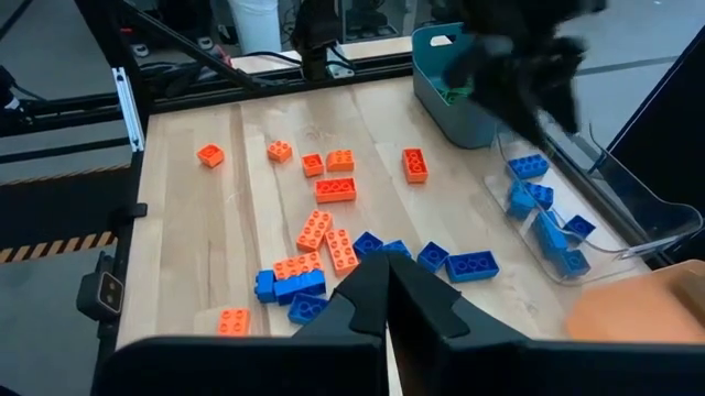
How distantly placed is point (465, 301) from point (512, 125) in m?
0.299

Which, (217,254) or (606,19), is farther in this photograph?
(606,19)

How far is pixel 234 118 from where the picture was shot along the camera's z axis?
0.724 metres

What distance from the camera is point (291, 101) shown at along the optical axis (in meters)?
0.763

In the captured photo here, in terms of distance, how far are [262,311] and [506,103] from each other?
14.65 inches

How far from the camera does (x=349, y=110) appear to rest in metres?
0.744

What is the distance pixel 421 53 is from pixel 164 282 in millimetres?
636

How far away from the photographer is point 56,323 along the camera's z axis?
1265mm

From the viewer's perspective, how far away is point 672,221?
0.468 metres

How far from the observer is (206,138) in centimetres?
68.5

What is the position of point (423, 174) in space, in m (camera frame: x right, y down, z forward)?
(0.114, -0.042, 0.598)

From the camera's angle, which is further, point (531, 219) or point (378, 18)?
point (378, 18)

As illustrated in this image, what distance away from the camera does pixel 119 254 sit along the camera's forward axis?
51.6cm

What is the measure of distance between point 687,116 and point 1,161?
305.3cm

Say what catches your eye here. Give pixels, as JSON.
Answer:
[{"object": "clear bin", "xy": [596, 209]}]

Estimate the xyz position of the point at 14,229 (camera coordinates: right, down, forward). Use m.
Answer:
(-1.455, 0.129, 1.521)

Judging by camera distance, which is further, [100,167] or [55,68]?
[55,68]

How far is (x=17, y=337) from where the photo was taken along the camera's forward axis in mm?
1236
